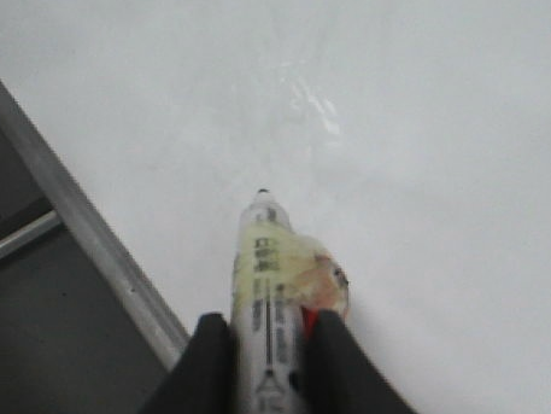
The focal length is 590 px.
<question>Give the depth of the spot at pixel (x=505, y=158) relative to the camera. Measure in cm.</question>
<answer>19.3 cm</answer>
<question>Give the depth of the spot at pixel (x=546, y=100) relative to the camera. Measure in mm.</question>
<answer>186 mm</answer>
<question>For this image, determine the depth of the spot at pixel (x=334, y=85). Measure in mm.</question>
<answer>233 mm</answer>
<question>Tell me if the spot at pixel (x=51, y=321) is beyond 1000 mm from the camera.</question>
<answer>yes</answer>
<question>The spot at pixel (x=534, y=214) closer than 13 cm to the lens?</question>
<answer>no</answer>
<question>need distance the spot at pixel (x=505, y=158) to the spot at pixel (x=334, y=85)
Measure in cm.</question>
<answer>7.3 cm</answer>
